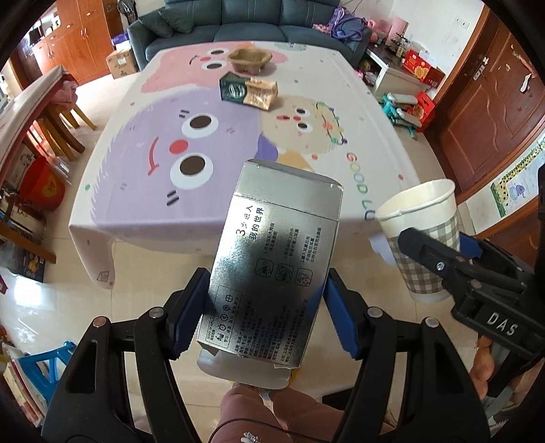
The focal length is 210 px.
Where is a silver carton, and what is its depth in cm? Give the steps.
Location: (273, 262)
Endpoints: (214, 261), (323, 289)
Apparent size = √((323 - 214)² + (289 - 261)²) = 113 px
Physical size ≈ 5.6 cm
Depth = focal length · physical size / apparent size = 210 · 5.6 / 113 = 10.4 cm
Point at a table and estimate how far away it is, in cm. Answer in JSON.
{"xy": [307, 102], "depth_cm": 40.8}
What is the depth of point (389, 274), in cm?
93.7
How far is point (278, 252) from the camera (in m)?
0.101
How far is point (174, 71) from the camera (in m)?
0.446
